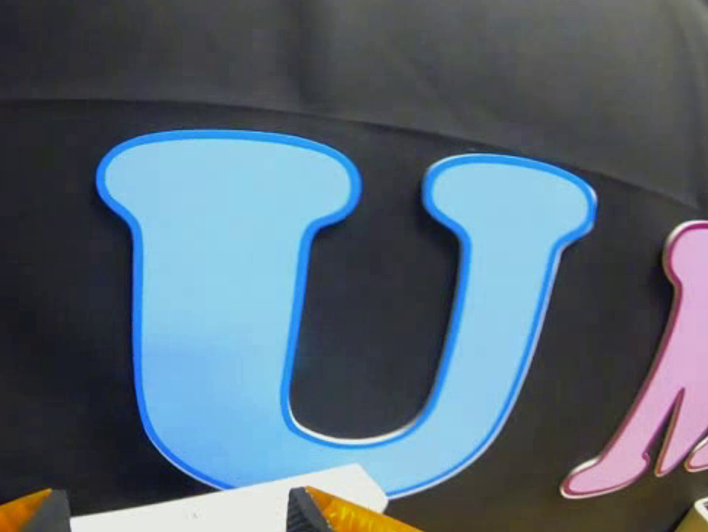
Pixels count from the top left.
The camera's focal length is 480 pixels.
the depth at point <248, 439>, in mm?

316 mm

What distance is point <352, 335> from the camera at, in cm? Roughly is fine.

31 cm

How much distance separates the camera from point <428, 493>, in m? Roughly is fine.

0.36 m

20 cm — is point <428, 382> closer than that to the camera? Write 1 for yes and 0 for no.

0

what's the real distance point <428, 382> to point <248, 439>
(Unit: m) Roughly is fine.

0.14 m

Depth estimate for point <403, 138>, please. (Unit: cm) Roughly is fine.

29 cm

